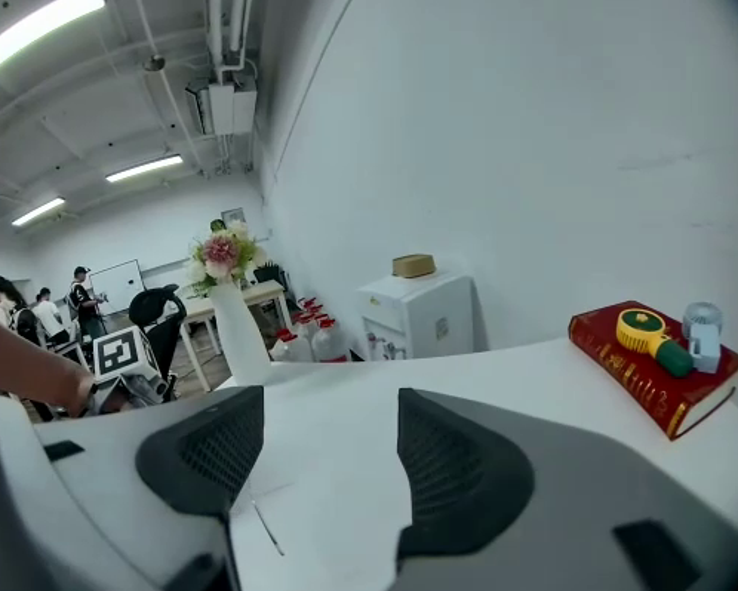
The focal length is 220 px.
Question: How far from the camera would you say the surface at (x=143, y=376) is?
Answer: 7.4 in

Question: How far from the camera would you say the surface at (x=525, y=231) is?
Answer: 21.2 in

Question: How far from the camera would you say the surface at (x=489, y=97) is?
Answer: 17.8 in

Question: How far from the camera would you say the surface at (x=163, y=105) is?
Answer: 65.9 in

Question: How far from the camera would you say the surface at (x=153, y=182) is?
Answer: 117.9 in

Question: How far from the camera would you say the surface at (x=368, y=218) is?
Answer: 46.1 in

